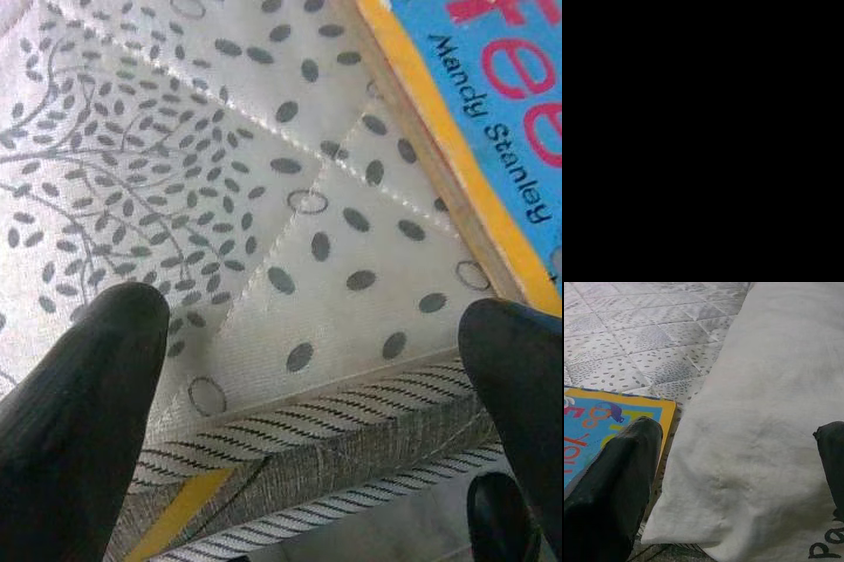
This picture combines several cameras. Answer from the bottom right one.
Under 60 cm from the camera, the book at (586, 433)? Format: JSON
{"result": true}

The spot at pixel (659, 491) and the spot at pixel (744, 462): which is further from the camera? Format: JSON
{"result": "spot at pixel (659, 491)"}

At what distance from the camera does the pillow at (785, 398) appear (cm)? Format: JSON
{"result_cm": 17.4}

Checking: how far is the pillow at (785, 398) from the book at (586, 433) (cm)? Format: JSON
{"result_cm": 24.1}

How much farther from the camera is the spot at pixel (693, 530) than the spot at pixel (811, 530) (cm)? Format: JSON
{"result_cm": 3.7}

